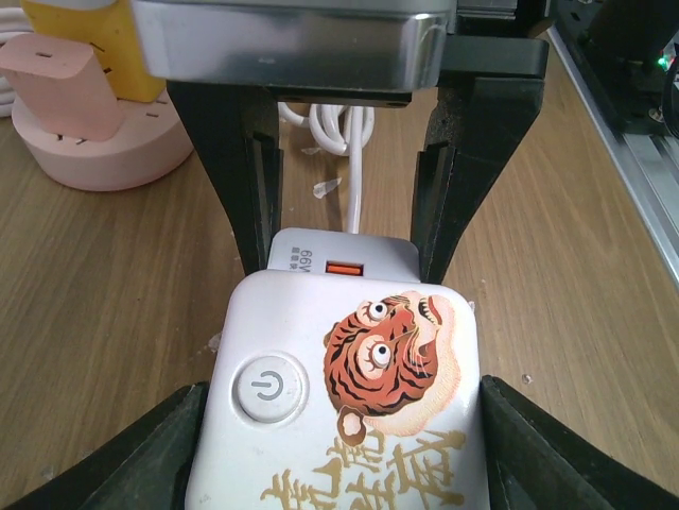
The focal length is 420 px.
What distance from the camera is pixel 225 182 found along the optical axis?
12.1cm

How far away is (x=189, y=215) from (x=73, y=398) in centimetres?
11.1

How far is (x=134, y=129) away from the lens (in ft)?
0.777

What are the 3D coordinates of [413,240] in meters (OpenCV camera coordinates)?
(0.028, -0.007, 0.154)

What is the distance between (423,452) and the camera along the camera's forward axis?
0.078 m

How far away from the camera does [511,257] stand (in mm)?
246

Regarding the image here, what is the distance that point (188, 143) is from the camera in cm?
26.0

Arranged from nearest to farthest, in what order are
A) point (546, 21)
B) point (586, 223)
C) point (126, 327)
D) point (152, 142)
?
point (546, 21) → point (126, 327) → point (152, 142) → point (586, 223)

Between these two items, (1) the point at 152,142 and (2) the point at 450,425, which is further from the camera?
(1) the point at 152,142

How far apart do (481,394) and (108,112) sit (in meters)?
0.233

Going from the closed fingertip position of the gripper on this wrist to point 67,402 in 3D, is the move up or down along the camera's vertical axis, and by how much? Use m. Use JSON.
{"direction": "down", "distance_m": 0.029}

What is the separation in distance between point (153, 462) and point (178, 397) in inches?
0.59

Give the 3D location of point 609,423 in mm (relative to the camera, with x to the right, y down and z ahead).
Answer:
(130, 78, 197)

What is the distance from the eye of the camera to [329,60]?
0.208 ft

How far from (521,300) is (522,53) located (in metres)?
0.160

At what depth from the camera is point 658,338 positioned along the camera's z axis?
225 millimetres

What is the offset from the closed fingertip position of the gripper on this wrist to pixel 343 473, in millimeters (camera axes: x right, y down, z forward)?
(0, 5, -20)

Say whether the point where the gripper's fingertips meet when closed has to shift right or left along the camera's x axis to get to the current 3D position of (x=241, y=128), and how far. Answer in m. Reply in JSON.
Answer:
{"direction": "left", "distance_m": 0.027}

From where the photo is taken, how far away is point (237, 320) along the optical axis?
9.1 cm

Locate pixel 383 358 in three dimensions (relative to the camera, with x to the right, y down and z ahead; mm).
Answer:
(9, 20, 86)

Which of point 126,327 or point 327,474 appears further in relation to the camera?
point 126,327

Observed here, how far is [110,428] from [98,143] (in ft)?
0.494

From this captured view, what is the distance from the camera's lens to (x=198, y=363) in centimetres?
19.7

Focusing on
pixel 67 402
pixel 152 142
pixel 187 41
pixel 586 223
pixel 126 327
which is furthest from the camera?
pixel 586 223

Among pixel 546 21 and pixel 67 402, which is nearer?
pixel 546 21

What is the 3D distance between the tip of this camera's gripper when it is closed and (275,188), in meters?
0.083

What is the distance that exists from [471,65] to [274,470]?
9.8 cm
